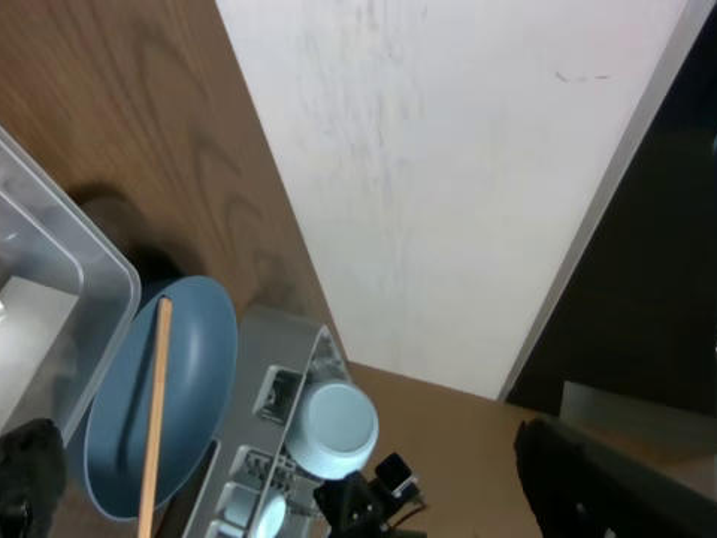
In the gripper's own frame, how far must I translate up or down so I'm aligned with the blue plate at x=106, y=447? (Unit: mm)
Down by 240 mm

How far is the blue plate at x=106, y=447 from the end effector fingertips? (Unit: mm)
About 364 mm

